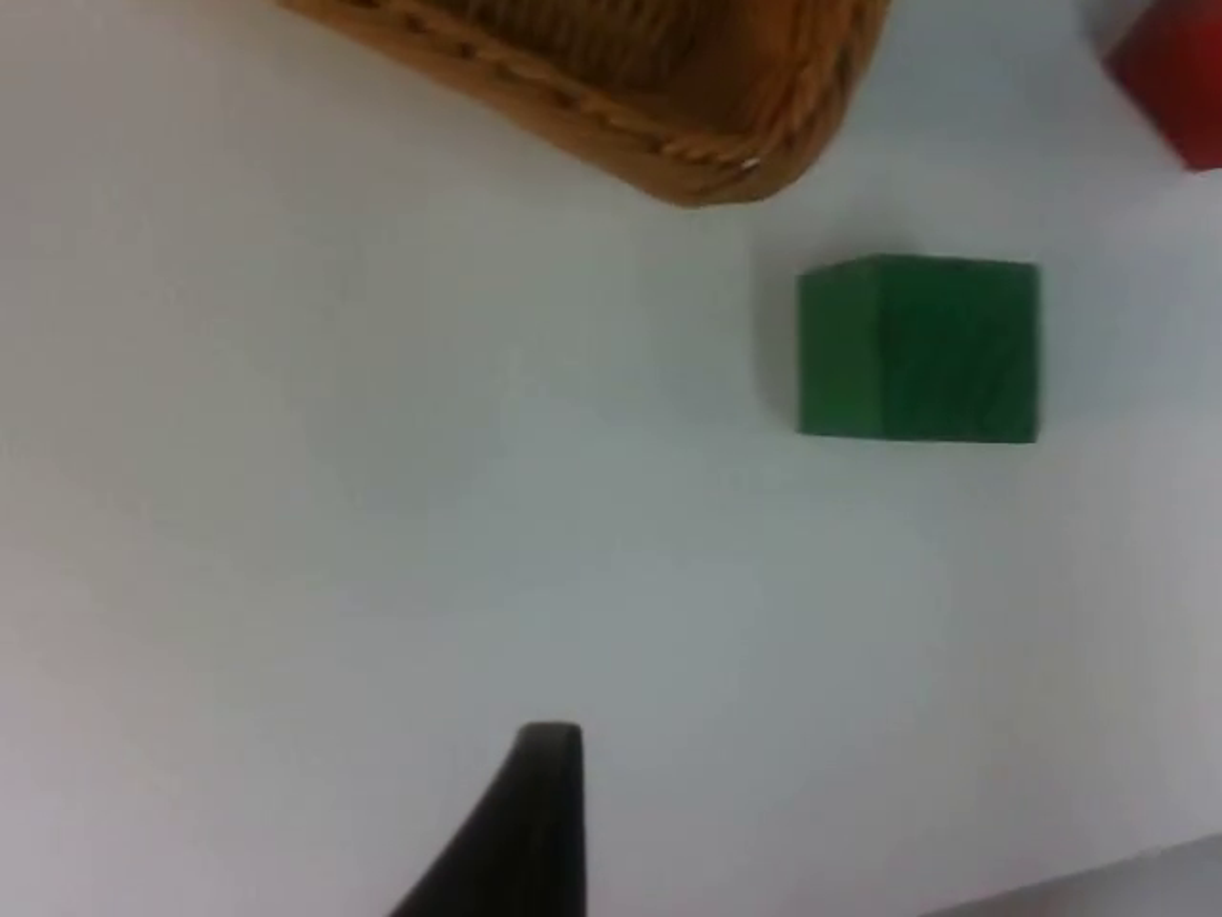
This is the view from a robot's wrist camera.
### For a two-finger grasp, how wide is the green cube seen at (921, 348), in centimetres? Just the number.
6.7

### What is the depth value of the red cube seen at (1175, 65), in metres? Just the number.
0.350

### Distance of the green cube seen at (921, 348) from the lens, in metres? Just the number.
0.305

